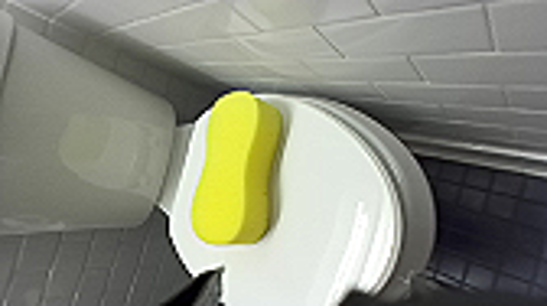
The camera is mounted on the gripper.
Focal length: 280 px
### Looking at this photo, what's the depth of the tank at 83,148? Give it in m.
Around 0.569 m.

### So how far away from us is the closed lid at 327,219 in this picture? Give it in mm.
Estimated at 375 mm.

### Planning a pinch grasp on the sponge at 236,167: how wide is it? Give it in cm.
I'd estimate 10.4 cm.

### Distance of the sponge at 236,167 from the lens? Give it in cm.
That's 42.4 cm.

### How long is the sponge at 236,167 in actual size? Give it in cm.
I make the sponge at 236,167 about 22.3 cm.

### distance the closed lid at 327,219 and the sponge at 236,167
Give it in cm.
They're about 15.0 cm apart.

